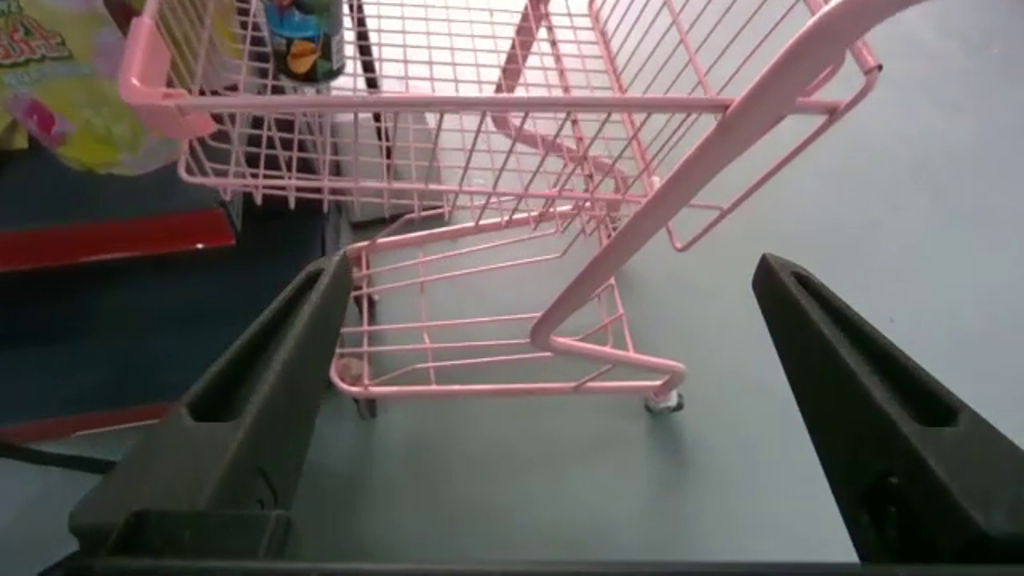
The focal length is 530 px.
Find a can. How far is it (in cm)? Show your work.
Position in the image: (317, 64)
Endpoints: (269, 41), (343, 41)
Apparent size = 343 - 269 = 74 px
Actual size: about 6.2 cm
Depth = focal length * actual size / apparent size = 530 * 6.2 / 74 = 44.4 cm
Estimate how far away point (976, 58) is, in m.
1.723
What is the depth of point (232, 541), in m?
0.064
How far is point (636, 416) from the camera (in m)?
1.042
